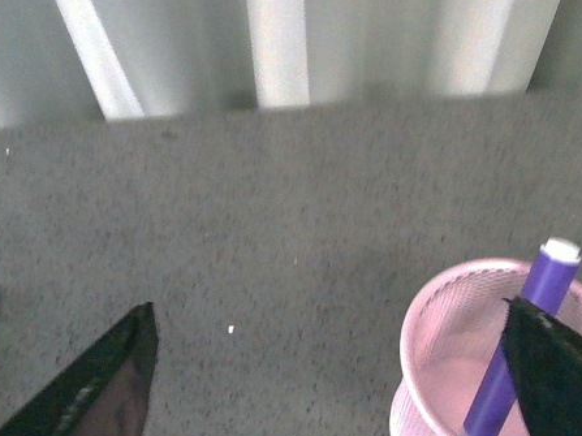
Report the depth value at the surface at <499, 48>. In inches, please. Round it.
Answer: 17 inches
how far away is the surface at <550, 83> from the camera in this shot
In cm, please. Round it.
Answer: 47 centimetres
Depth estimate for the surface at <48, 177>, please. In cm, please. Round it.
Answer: 42 centimetres
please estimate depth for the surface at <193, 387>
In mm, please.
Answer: 300 millimetres
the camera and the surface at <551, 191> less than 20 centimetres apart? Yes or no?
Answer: No
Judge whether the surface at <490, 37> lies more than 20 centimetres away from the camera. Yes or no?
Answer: Yes
